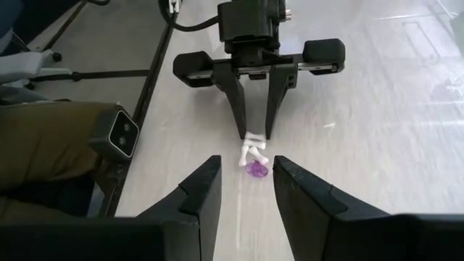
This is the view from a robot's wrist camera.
* **the bone seen at x=255, y=143 offset from the jaw tips along pointing direction:** 6 inches
